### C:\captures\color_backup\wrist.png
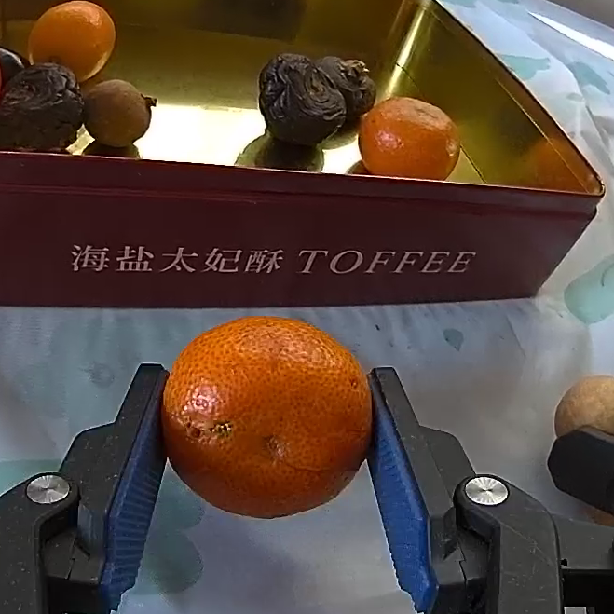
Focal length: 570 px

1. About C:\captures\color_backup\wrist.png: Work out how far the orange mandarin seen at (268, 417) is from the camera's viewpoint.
98 mm
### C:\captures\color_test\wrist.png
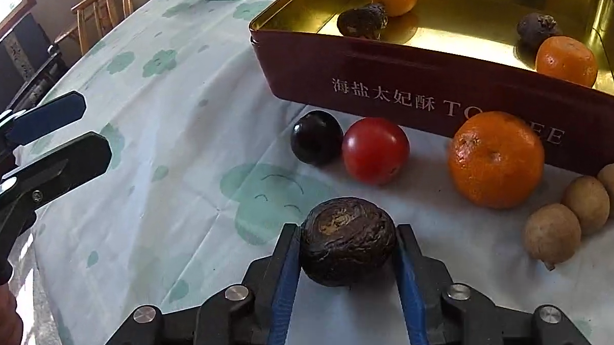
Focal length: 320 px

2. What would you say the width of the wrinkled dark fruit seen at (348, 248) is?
35 mm
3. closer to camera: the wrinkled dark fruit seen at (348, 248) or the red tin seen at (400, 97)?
The wrinkled dark fruit
